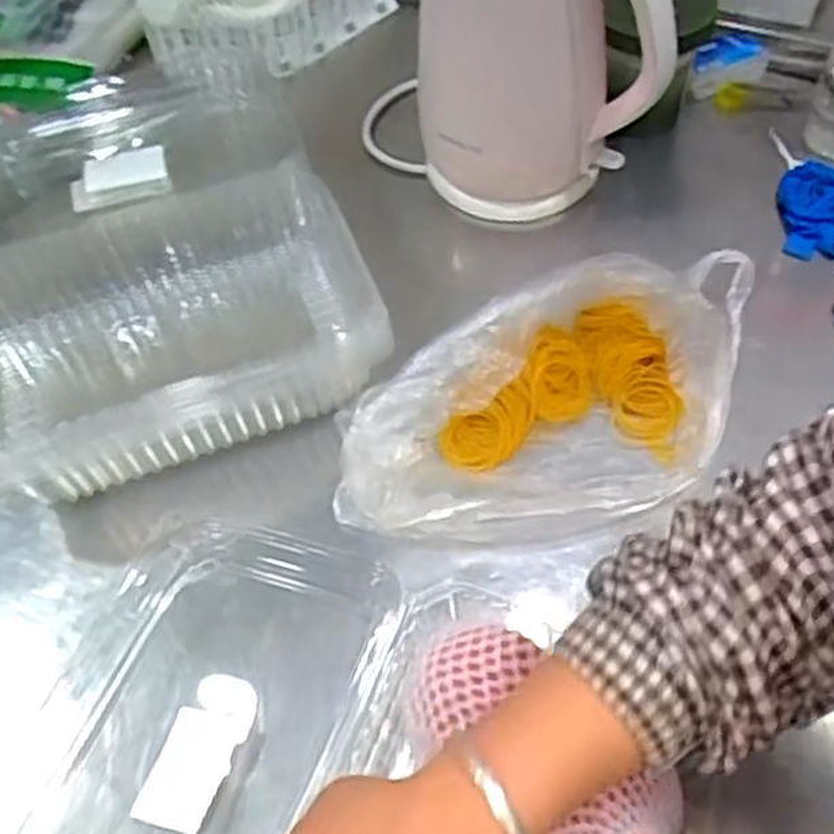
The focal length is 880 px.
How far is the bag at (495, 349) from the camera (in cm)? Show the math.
Opposite edges: (337, 416), (730, 398)
Real size ~ 26.4 cm
Size in the image = sqrt((730 - 337)**2 + (416 - 398)**2) = 393 px
Distance from the camera = focal length * real size / size in the image = 880 * 26.4 / 393 = 59.1 cm
